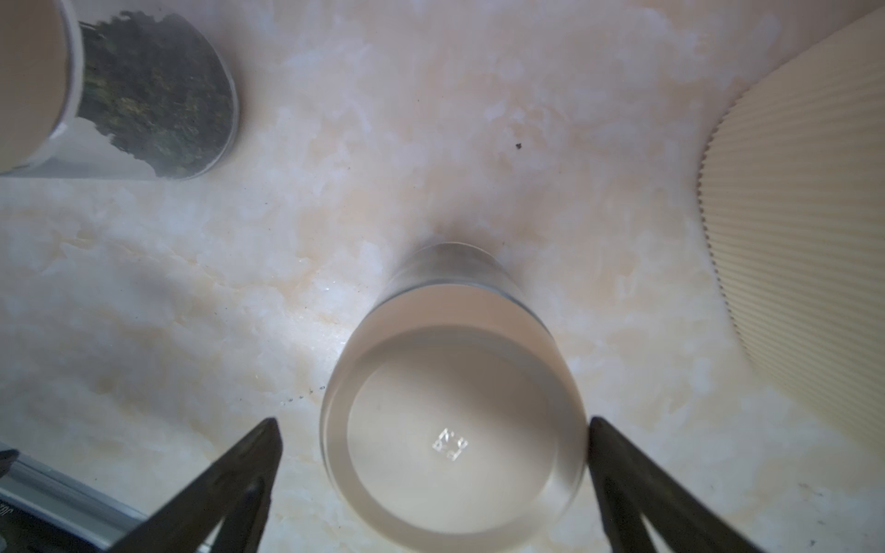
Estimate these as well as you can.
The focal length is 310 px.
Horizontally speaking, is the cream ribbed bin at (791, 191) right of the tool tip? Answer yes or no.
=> Yes
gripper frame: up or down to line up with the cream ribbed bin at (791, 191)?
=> Up
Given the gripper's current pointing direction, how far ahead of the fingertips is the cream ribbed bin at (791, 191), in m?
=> 0.073 m
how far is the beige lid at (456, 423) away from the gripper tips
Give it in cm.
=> 1.3 cm
